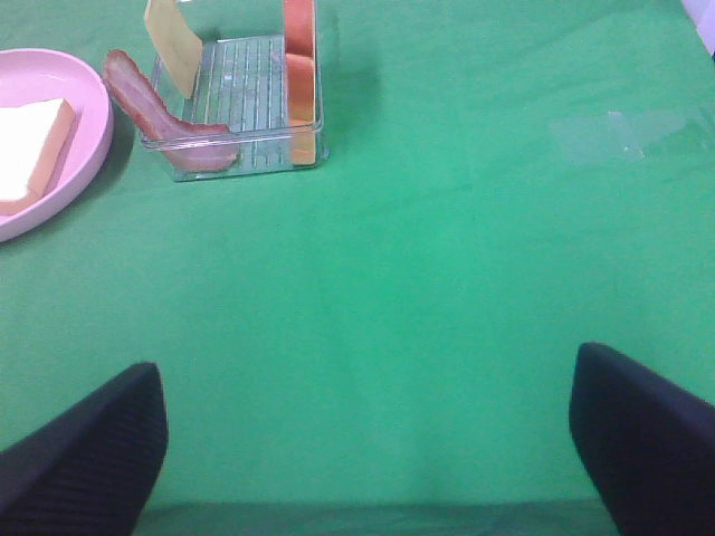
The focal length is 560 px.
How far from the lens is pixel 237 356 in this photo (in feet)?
1.147

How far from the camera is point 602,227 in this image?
0.381 metres

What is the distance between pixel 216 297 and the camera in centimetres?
37.4

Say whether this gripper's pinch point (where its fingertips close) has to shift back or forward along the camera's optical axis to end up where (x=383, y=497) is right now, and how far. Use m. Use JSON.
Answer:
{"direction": "forward", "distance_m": 0.179}

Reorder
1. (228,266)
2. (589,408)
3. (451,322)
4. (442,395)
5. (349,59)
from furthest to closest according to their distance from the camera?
(349,59), (228,266), (451,322), (442,395), (589,408)

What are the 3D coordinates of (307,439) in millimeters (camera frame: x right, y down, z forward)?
(-28, 109, 319)

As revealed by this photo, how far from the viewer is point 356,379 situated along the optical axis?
0.336 m

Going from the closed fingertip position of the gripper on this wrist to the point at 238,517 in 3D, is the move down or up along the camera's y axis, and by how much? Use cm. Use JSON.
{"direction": "down", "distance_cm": 11.2}

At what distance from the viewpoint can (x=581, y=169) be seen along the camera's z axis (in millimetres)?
410

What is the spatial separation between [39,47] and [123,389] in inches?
22.14

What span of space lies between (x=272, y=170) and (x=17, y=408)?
0.229 m

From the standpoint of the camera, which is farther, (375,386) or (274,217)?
(274,217)

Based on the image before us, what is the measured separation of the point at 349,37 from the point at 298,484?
0.385 meters

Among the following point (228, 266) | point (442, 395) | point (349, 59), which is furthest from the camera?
point (349, 59)

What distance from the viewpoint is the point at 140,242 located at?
404 mm

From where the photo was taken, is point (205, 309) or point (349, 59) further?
point (349, 59)

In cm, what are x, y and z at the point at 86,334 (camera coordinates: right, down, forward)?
(-17.6, 5.7, 36.6)

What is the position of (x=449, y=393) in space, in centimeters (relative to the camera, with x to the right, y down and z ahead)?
(5.4, 8.5, 32.7)

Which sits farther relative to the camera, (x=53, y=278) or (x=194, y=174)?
(x=194, y=174)

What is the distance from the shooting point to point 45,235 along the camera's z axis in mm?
414

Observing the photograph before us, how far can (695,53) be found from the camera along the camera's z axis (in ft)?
1.534

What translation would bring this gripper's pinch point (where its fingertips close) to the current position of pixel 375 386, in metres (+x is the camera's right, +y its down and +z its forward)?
(0.011, 0.052, 0.212)

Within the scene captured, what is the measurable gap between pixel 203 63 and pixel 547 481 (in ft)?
1.423

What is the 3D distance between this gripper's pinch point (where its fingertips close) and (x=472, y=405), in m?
0.220

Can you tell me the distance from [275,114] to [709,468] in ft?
1.414

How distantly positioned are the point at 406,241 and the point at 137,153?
0.233 metres

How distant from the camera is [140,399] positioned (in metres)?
0.107
